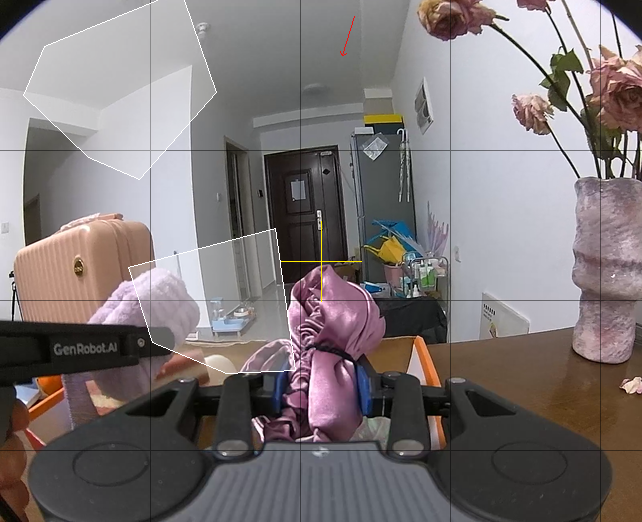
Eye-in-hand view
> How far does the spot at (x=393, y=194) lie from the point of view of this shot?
Roughly 8.7 ft.
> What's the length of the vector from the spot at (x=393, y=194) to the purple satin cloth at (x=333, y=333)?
Roughly 9.1 ft.
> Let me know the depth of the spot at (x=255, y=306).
Roughly 11.9 ft.
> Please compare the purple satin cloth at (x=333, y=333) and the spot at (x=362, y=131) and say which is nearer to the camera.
The purple satin cloth at (x=333, y=333).
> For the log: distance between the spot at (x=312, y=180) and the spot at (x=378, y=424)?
Roughly 14.9 ft.
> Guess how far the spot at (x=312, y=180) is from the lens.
Roughly 14.3 ft.
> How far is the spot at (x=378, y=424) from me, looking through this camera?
Roughly 0.6 ft.
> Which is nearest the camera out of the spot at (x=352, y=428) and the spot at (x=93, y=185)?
The spot at (x=352, y=428).
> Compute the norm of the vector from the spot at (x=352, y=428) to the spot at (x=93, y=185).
Roughly 12.0 ft.
